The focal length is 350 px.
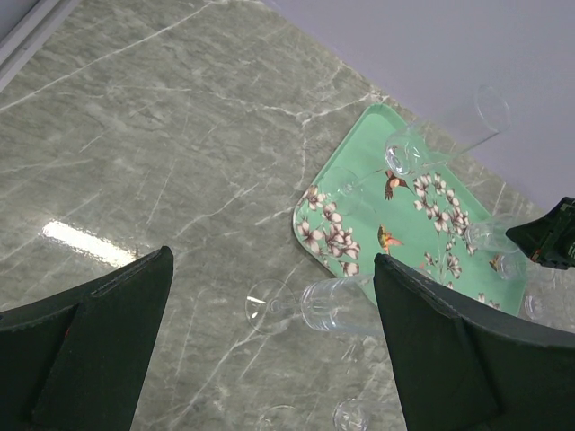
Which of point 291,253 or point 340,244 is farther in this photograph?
point 340,244

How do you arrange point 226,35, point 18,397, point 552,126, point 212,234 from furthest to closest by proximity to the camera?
point 552,126 → point 226,35 → point 212,234 → point 18,397

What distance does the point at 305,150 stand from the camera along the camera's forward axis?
51.9 centimetres

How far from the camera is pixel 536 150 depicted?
0.640 m

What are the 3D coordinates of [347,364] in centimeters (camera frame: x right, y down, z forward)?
(8.2, 19.6, 47.0)

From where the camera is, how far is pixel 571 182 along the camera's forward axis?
0.681 meters

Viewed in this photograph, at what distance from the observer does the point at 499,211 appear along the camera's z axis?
27.48 inches

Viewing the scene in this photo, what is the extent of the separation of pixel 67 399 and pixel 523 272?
0.775 metres

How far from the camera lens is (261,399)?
41.0 centimetres

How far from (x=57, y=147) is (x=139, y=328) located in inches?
13.51

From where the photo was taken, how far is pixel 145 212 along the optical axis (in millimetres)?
401

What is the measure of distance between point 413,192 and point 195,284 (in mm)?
390

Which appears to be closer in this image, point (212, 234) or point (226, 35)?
point (212, 234)

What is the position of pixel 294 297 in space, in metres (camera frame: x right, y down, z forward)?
(0.010, 0.104, 0.458)

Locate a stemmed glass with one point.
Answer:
[319,303]

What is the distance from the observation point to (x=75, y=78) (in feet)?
1.311

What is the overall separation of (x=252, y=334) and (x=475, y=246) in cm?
44.7

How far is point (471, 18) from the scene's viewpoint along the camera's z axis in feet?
1.574
